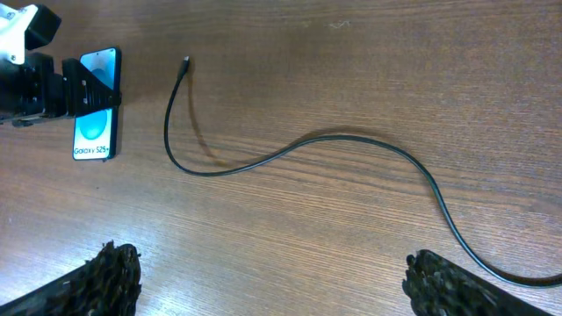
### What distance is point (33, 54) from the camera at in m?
around 0.296 m

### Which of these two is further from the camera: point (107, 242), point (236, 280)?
point (107, 242)

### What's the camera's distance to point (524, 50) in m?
around 0.247 m

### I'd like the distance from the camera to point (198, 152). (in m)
around 0.345 m

